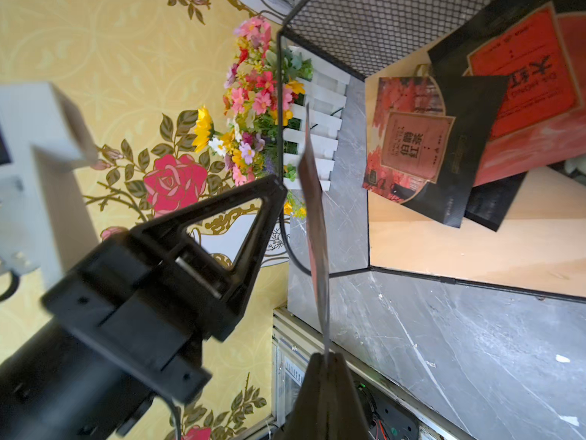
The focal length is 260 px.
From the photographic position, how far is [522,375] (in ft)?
0.82

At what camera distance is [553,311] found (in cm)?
22.8

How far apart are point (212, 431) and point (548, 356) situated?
69.5 cm

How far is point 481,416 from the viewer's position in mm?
285

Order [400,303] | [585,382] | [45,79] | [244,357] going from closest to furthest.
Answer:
1. [585,382]
2. [400,303]
3. [45,79]
4. [244,357]

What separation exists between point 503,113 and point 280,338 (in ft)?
2.15

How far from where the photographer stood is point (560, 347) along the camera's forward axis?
0.735 feet

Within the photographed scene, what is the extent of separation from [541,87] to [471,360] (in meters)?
0.30

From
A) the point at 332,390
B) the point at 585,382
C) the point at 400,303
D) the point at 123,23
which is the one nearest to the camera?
the point at 332,390

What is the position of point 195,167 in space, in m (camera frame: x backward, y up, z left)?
(-0.555, 0.102, 0.196)

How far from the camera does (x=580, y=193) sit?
0.11 meters

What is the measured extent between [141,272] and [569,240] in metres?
0.20

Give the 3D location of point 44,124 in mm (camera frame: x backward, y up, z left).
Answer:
(-119, 37, 102)

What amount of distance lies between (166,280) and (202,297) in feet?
0.06

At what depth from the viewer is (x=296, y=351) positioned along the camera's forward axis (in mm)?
611

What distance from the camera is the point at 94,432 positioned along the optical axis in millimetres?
123

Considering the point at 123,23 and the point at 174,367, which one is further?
the point at 123,23

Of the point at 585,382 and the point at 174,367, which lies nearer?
the point at 174,367

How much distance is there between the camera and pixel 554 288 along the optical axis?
116mm

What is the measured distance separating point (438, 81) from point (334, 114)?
0.32 metres

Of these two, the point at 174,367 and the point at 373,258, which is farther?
the point at 373,258

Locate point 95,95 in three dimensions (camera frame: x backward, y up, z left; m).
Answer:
(-0.456, 0.188, 0.316)

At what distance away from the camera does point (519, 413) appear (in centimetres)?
25.4
